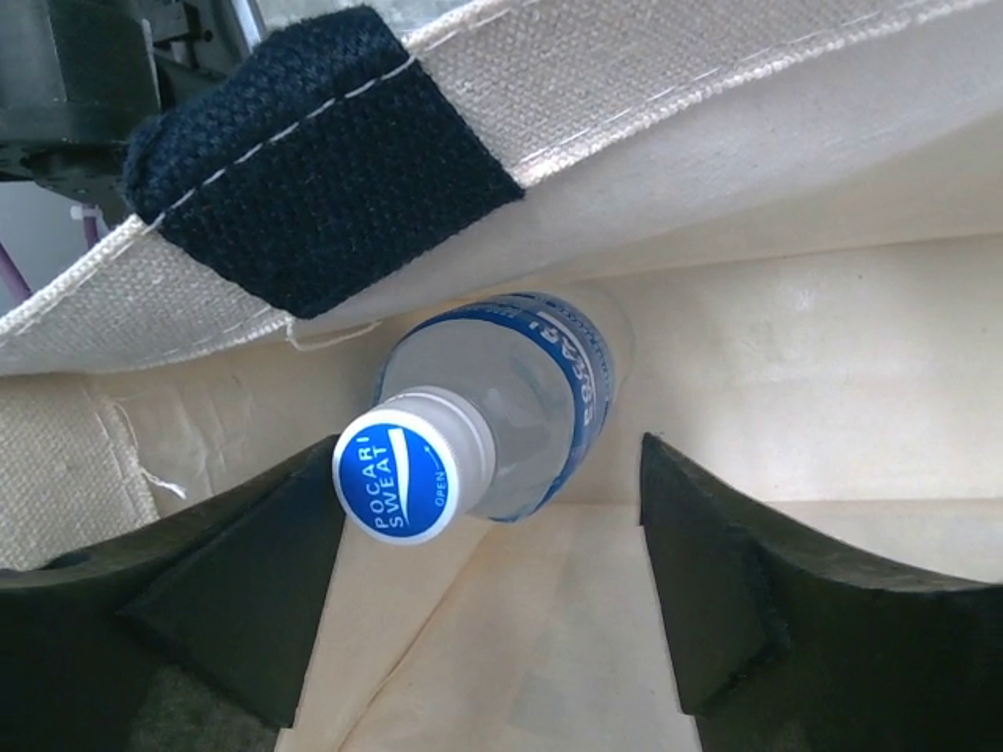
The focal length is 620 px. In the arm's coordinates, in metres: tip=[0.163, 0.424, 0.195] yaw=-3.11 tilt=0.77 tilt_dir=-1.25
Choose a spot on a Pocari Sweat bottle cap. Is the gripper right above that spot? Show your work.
Pocari Sweat bottle cap: at (416, 458)
Going straight down, the gripper lands at: (491, 448)
Error right in the picture ≈ -0.006 m
Error up in the picture ≈ 0.006 m
Picture right, in the arm's axes = (cos(yaw), sin(yaw)) = (cos(-3.11), sin(-3.11)) = (-1.000, -0.032)
Picture up, in the arm's axes = (-sin(yaw), cos(yaw)) = (0.032, -1.000)
Move = error right · picture right + error up · picture up = -0.006 · (-1.000, -0.032) + 0.006 · (0.032, -1.000) = (0.006, -0.006) m
New position = tip + move = (0.163, 0.424) + (0.006, -0.006) = (0.169, 0.418) m
Distance to move = √(0.006² + (-0.006)²) = 0.008 m
Lined up (within 0.02 m)? 0.008 < 0.02, so yes
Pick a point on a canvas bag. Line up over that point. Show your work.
Canvas bag: at (809, 375)
Going straight down, the gripper lands at: (491, 448)
Error right in the picture ≈ 0.099 m
Error up in the picture ≈ -0.003 m
Picture right, in the arm's axes = (cos(yaw), sin(yaw)) = (cos(-3.11), sin(-3.11)) = (-1.000, -0.032)
Picture up, in the arm's axes = (-sin(yaw), cos(yaw)) = (0.032, -1.000)
Move = error right · picture right + error up · picture up = 0.099 · (-1.000, -0.032) + (-0.003) · (0.032, -1.000) = (-0.099, 0.000) m
New position = tip + move = (0.163, 0.424) + (-0.099, 0.000) = (0.064, 0.424) m
Distance to move = √((-0.099)² + 0.000²) = 0.099 m
Lined up already (within 0.02 m)? 0.099 ≥ 0.02, so no
